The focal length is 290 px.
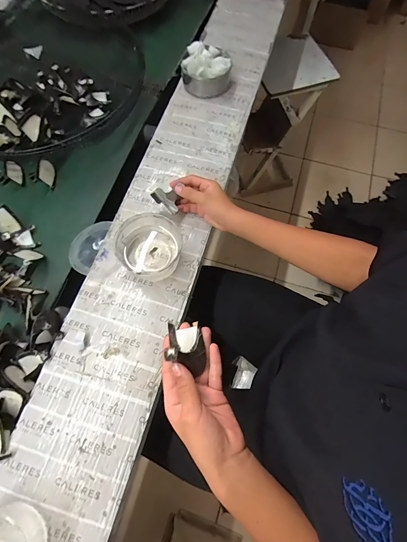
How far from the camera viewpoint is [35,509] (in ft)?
1.37

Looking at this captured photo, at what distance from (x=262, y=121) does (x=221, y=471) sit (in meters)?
1.62

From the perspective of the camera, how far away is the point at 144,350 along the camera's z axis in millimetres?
501

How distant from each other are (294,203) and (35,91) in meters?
1.31

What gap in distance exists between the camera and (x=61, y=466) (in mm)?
439

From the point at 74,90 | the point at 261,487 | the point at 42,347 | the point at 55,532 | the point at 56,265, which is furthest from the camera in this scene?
the point at 74,90

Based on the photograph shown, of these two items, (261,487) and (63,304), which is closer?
(261,487)

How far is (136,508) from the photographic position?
104.8 centimetres

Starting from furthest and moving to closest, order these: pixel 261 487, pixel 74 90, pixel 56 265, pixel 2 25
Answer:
pixel 2 25 > pixel 74 90 > pixel 56 265 > pixel 261 487

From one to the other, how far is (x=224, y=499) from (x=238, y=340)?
318 millimetres

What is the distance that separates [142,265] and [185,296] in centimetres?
9.9

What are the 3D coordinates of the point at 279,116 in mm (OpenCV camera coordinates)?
(393, -800, 1500)

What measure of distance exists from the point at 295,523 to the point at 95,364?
1.160ft

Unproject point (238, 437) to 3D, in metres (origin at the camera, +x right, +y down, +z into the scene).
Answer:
(0.041, 0.194, 0.338)

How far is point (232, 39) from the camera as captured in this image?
817 millimetres

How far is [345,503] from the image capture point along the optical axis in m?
0.22

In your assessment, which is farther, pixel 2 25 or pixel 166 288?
pixel 2 25

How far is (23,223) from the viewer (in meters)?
0.60

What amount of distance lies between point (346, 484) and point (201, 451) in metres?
0.15

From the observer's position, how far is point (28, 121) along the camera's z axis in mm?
650

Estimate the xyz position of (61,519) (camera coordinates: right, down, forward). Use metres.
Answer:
(-0.204, 0.357, 0.417)

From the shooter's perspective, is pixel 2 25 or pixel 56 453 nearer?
pixel 56 453

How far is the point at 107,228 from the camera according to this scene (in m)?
0.59
